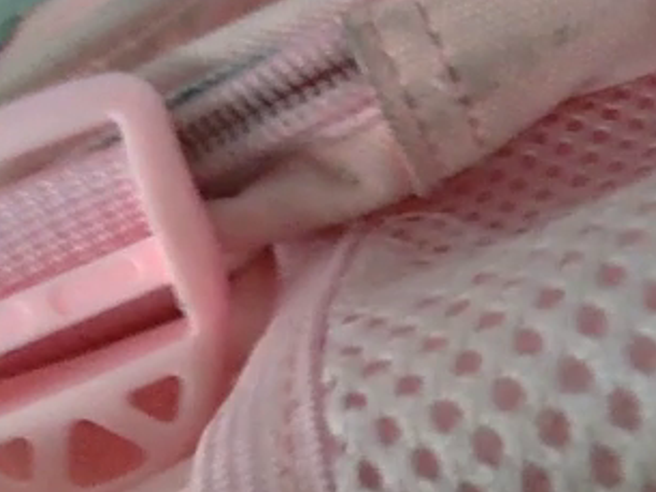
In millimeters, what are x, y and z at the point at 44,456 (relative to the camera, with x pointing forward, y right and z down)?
(87, -29, 22)

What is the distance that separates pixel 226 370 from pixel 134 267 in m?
0.01

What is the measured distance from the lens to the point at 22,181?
0.09 metres

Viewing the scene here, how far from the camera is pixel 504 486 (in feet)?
0.21

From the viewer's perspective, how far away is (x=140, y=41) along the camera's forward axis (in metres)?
0.14

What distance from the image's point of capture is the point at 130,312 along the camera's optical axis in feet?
0.29

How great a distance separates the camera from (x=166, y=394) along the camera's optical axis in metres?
0.09

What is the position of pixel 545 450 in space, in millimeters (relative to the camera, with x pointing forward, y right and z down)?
(64, 16, 15)

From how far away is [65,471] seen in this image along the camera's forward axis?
87mm

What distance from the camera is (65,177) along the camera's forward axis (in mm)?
88

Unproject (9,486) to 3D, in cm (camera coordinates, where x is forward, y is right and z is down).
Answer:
(8.7, -3.3, 2.5)

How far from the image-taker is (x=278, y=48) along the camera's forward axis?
0.10 meters

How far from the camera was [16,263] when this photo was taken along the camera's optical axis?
0.293 ft
